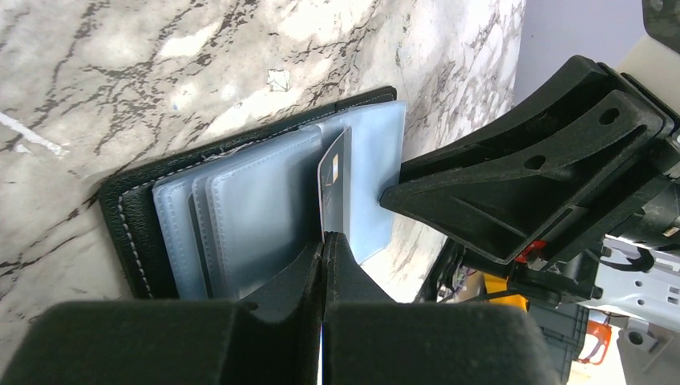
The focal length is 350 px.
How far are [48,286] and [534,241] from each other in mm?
203

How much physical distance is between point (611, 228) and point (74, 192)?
0.695 feet

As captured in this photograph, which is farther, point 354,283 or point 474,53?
point 474,53

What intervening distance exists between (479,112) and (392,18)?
0.838ft

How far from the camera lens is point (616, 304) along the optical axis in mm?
352

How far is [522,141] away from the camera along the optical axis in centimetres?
18.8

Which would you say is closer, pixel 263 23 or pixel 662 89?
pixel 263 23

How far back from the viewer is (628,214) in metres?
0.16

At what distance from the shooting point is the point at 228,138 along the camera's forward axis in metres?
0.11

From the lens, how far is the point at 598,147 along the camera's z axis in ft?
0.47

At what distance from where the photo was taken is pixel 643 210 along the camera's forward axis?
16.8 centimetres

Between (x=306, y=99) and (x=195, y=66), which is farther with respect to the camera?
(x=306, y=99)

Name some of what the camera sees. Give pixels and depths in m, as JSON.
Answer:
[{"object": "black card", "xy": [334, 184], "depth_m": 0.156}]

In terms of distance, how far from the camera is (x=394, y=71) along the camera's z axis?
201 mm

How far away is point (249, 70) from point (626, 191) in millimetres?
167

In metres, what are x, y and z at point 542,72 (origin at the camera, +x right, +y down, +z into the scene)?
(0.322, -0.201, 0.558)

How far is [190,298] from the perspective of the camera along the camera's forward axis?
10.7cm

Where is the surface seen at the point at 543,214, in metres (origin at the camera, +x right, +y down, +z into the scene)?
(0.102, 0.009, 0.176)
